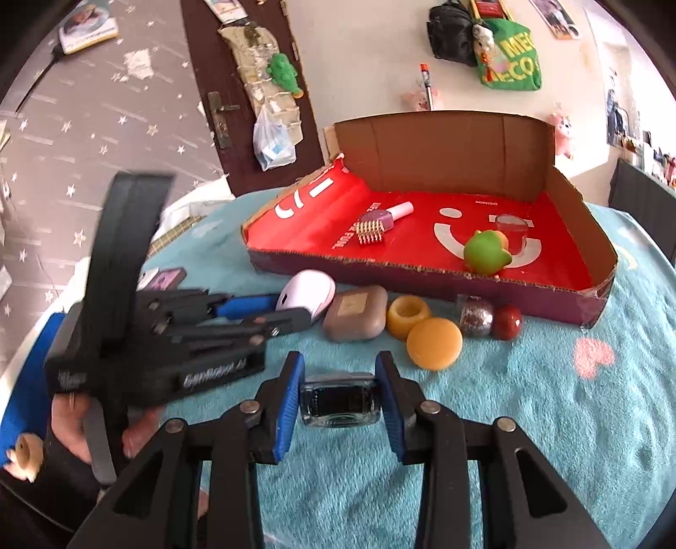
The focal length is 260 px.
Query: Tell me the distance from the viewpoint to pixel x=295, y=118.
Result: 1.123 m
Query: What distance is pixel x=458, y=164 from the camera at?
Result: 0.336 m
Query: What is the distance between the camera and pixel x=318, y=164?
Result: 1.481 m
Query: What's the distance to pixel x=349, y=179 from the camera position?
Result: 0.422 m
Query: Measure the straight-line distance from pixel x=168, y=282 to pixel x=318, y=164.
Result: 1.405 m
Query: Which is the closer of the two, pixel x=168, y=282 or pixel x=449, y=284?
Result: Pixel x=449, y=284
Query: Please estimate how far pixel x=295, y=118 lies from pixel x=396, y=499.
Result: 1.471 m
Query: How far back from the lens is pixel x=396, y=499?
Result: 0.103 m
